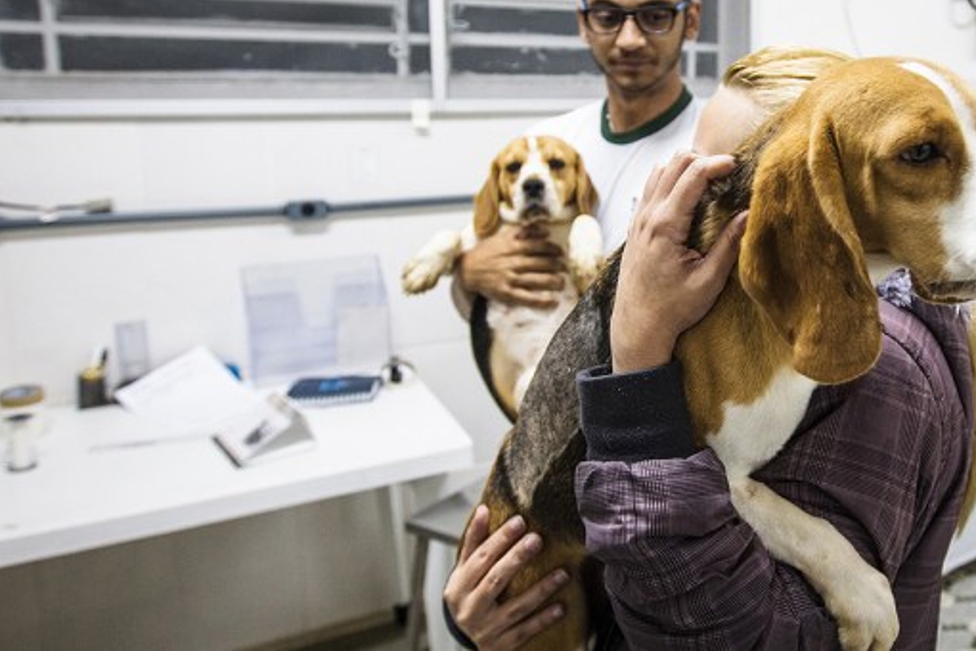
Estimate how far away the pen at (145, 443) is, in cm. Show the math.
Opposite edges: (89, 448), (202, 436)
Actual span parallel to the image plane ≈ 28.1 cm
Span in the image = √((202 - 89)² + (448 - 436)²) = 114 px
Focal length ≈ 910 px
Distance from the camera = focal length · actual span / span in the image = 910 · 28.1 / 114 = 224.3 cm
